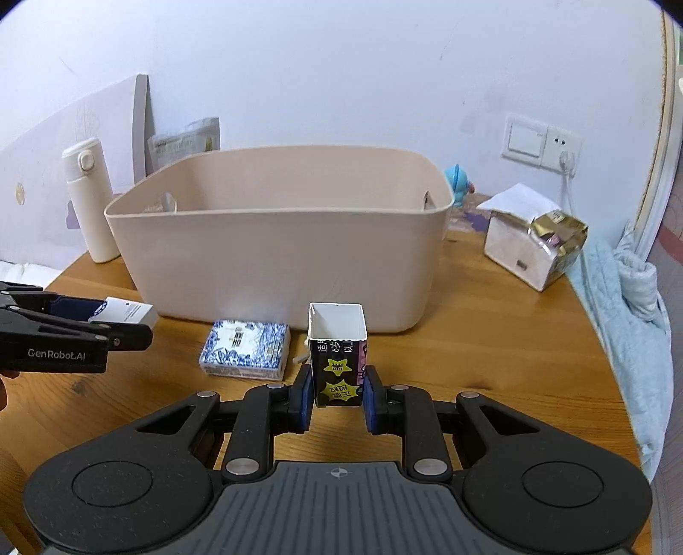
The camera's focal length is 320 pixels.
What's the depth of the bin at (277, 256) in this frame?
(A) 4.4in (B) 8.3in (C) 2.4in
(B)
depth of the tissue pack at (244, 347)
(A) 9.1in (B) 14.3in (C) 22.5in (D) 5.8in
(A)
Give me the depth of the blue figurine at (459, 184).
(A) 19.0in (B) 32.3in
(A)
